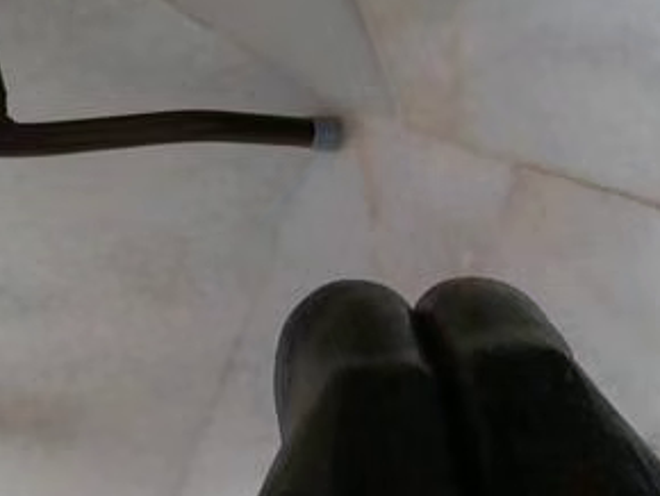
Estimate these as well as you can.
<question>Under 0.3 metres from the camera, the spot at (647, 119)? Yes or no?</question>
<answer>no</answer>
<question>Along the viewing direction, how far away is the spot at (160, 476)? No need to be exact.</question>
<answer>0.66 metres</answer>
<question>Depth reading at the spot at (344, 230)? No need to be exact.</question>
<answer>0.69 metres</answer>
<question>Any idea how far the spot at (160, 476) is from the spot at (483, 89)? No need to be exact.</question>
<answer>0.37 metres</answer>
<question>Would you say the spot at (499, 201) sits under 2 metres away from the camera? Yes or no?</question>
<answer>yes</answer>
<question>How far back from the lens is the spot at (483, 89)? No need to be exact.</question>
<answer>0.71 metres</answer>
